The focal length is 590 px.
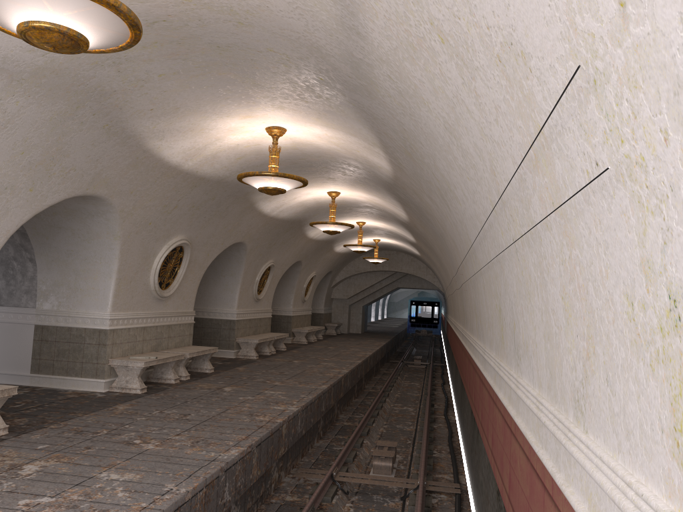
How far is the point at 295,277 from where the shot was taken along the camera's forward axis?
68.5ft

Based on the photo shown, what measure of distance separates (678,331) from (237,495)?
574 cm

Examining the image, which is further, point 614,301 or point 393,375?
point 393,375

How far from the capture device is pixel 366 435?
11.6 m

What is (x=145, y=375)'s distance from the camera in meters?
10.6

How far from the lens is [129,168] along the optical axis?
8.04 m

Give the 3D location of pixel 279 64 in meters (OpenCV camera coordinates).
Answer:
(-0.62, -1.91, 5.90)

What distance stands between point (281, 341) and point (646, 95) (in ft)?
57.2

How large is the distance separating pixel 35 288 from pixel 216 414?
13.0 ft

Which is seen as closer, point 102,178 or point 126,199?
point 102,178

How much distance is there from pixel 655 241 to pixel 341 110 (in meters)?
5.75

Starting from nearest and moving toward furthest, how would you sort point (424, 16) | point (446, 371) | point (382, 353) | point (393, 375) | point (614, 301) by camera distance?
point (614, 301), point (424, 16), point (393, 375), point (382, 353), point (446, 371)

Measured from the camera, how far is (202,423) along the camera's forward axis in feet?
24.2

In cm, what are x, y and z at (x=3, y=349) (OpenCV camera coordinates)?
(-547, 152, 957)

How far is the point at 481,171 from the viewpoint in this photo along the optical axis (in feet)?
11.3

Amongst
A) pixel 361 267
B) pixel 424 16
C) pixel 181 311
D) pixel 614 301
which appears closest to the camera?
pixel 614 301

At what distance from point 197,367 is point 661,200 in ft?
38.8

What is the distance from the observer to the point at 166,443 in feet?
20.8

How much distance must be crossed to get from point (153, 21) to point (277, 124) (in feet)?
10.2

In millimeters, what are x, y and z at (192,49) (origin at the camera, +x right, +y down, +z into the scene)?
(-1465, -2029, 5812)

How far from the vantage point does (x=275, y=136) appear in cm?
839

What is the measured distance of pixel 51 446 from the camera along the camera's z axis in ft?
19.6

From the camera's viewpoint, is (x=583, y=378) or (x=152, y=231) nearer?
(x=583, y=378)
